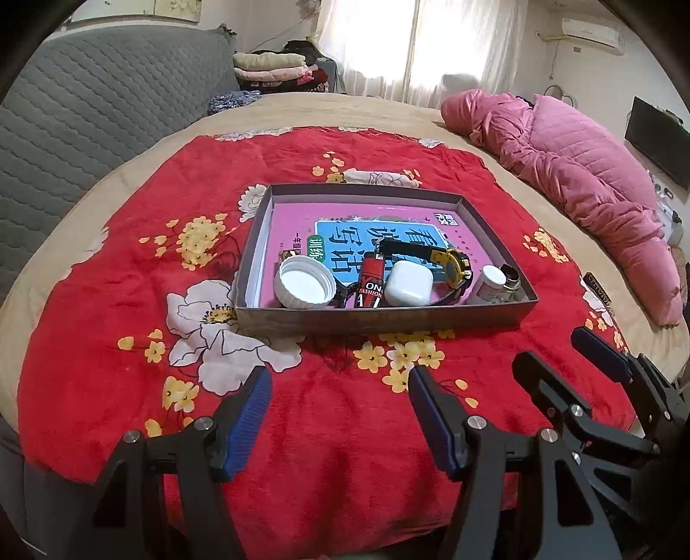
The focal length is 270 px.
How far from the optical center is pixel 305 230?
31.6cm

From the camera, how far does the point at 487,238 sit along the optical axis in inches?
12.59

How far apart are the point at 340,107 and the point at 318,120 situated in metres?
0.40

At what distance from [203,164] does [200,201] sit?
18.6cm

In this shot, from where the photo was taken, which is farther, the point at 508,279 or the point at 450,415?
the point at 508,279

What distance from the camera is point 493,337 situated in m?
0.24

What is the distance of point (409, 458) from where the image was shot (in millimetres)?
160

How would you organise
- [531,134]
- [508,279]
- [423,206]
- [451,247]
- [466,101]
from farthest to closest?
[466,101]
[531,134]
[423,206]
[451,247]
[508,279]

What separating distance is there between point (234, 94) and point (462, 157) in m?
1.30

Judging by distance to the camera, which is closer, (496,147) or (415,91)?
(496,147)

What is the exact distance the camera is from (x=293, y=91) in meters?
1.38

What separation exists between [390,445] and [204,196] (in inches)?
16.42

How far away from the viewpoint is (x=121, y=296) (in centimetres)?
21.1

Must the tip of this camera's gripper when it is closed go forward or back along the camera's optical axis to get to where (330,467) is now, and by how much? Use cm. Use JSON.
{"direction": "forward", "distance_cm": 2.3}

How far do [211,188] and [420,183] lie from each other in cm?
38.3

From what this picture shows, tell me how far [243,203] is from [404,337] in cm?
28.7

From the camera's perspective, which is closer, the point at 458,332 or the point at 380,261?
the point at 458,332

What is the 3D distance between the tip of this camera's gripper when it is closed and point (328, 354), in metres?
0.09

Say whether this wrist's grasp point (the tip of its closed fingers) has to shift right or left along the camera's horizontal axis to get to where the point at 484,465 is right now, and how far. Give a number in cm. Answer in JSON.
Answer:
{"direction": "right", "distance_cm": 3.9}

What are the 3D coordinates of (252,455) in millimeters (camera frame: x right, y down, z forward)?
(-62, 107, 153)

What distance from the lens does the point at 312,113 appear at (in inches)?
32.89

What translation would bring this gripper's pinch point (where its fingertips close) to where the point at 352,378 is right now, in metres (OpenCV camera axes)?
(0.009, 0.028, 0.075)

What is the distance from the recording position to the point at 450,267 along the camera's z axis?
0.842ft

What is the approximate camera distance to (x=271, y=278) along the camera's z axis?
0.26m

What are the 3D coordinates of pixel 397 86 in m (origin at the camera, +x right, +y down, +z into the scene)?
(0.571, -2.196, 1.996)

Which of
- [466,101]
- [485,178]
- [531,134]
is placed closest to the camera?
[485,178]

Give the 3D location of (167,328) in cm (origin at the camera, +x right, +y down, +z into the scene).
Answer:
(-16.3, 2.5, 20.8)
